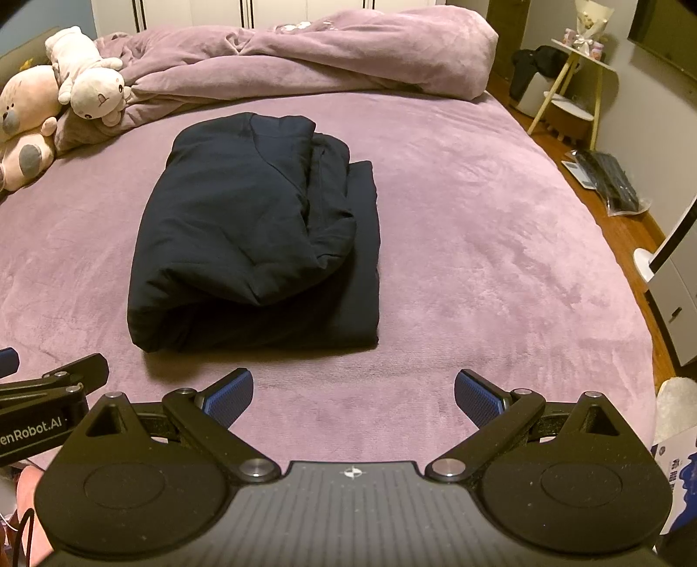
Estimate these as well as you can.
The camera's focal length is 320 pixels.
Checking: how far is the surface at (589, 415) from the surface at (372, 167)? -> 440 mm
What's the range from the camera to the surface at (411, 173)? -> 482 mm
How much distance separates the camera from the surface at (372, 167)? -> 448 mm
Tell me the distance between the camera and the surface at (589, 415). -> 70 mm
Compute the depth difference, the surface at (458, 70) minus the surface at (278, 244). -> 361 mm
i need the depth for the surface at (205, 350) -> 305 mm
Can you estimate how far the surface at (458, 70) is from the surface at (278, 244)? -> 699 mm
